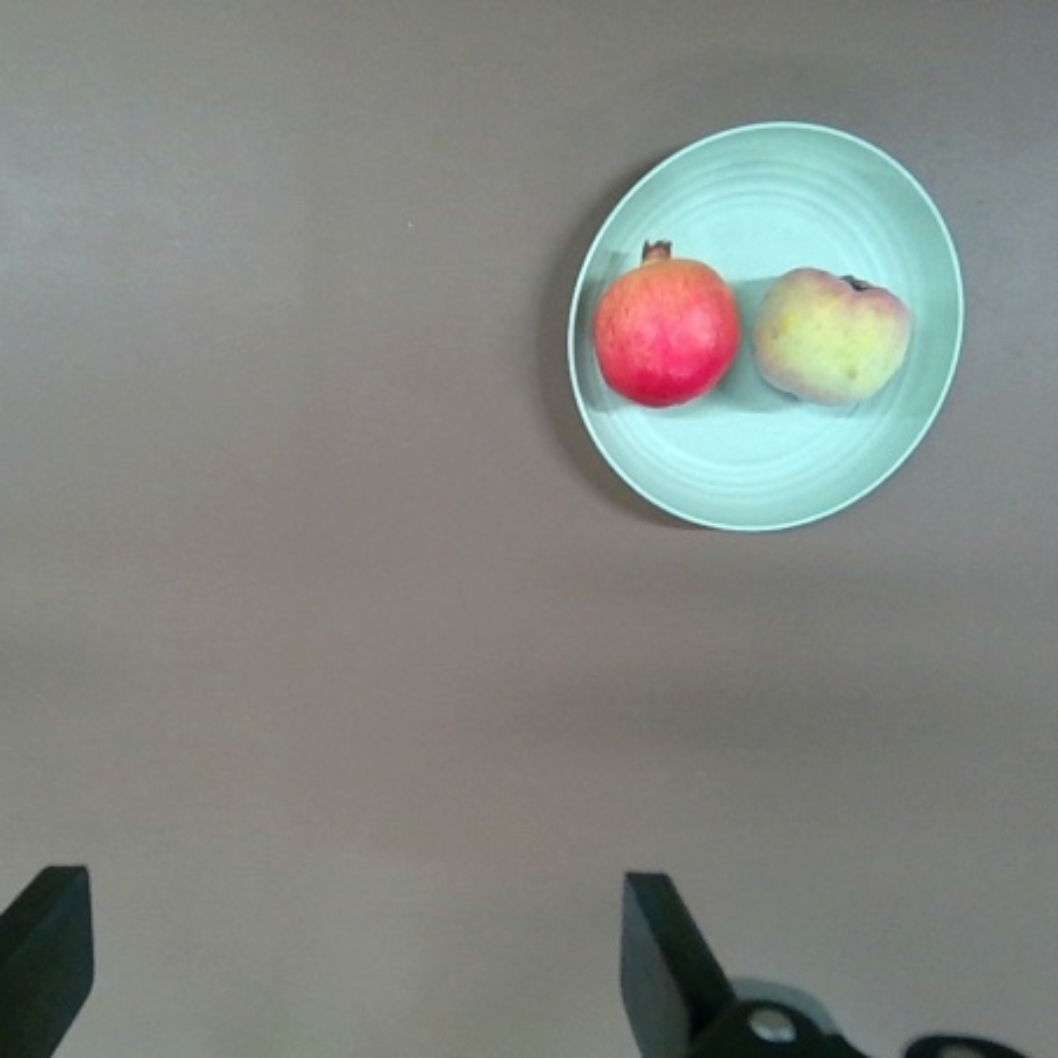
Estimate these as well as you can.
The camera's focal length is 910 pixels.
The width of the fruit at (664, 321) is 3 inches.
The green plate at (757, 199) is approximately 9 inches in width.
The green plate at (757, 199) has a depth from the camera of 20 inches.
